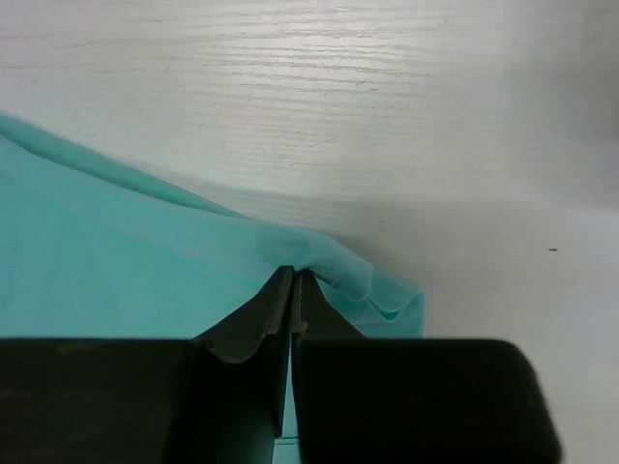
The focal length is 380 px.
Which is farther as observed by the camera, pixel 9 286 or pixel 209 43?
pixel 9 286

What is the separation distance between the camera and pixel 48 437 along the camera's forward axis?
2.9cm

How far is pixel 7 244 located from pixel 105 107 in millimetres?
111

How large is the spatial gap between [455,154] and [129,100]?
172 mm

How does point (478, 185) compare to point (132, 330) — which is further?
point (132, 330)

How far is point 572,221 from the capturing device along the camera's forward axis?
0.609ft

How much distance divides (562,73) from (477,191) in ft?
0.21

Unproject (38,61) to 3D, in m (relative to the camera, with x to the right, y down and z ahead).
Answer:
(-0.147, -0.096, 0.203)

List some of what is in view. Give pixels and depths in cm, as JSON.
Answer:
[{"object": "teal cloth", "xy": [116, 270], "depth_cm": 22.6}]

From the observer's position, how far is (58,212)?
0.22m

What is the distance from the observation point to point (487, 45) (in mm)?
174

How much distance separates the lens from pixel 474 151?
18.5 cm

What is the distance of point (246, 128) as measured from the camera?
7.73 inches

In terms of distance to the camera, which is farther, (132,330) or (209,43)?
(132,330)

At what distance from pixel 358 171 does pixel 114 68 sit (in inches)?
5.51

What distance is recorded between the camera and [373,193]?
0.641 ft

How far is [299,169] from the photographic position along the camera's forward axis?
0.20 m

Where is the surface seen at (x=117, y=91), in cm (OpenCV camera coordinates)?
(-10.3, -7.8, 20.1)
